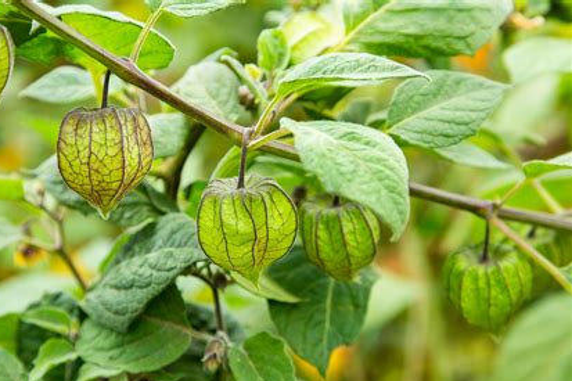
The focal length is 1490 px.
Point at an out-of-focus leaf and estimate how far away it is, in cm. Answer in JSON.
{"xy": [317, 308], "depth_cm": 66.5}
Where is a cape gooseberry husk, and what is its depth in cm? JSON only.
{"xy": [104, 154], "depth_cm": 53.8}
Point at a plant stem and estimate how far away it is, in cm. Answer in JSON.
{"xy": [144, 35], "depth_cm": 55.2}
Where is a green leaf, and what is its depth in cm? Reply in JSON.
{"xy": [341, 72], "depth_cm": 51.1}
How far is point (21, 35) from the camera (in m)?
0.599
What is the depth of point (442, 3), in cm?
63.9
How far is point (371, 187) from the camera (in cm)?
48.6
